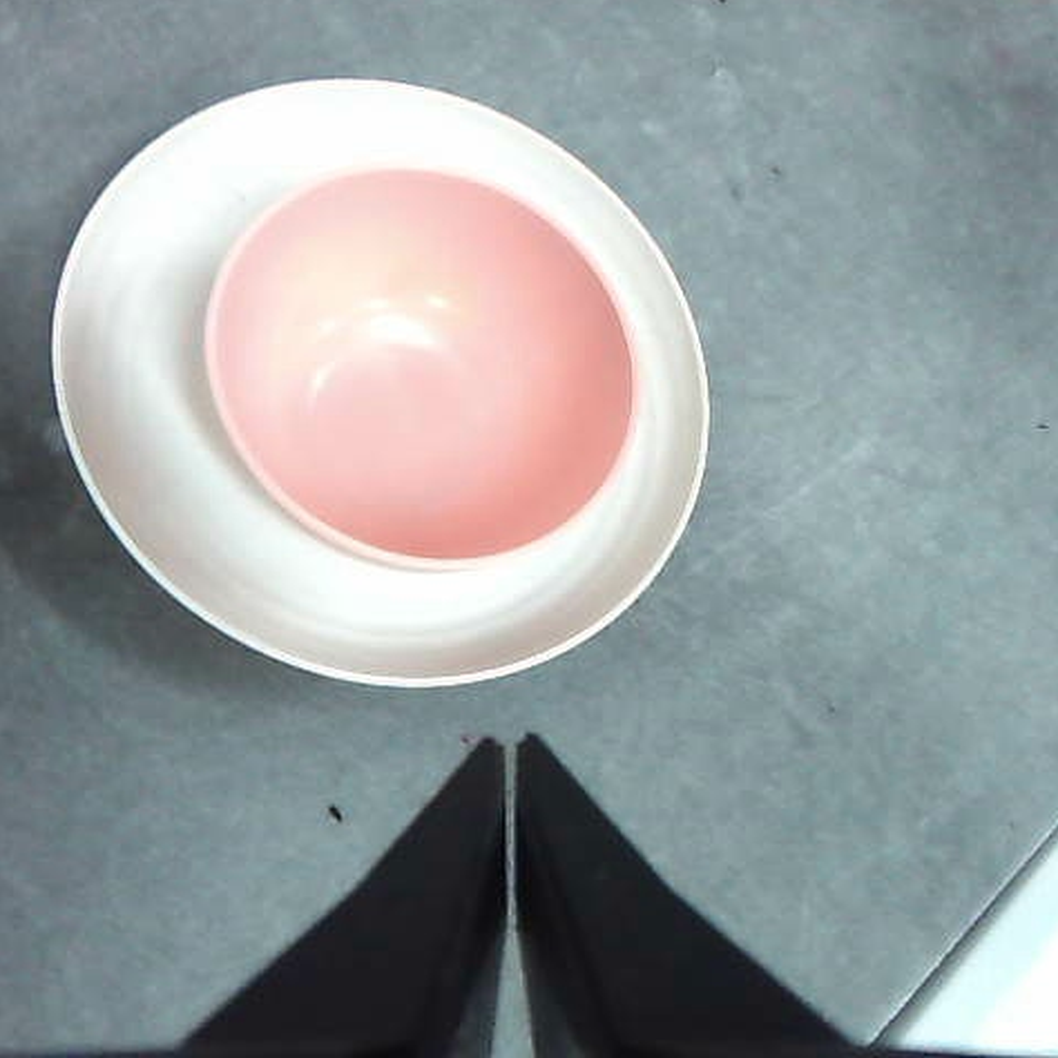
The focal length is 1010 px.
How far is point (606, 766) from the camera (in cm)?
31.7
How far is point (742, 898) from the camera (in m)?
0.315
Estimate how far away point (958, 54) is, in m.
0.471
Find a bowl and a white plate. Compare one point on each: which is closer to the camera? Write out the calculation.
Bowl: at (422, 367), depth ≈ 33.5 cm
White plate: at (313, 606), depth ≈ 28.7 cm
Compare the depths: 28.7 < 33.5
Closer: white plate
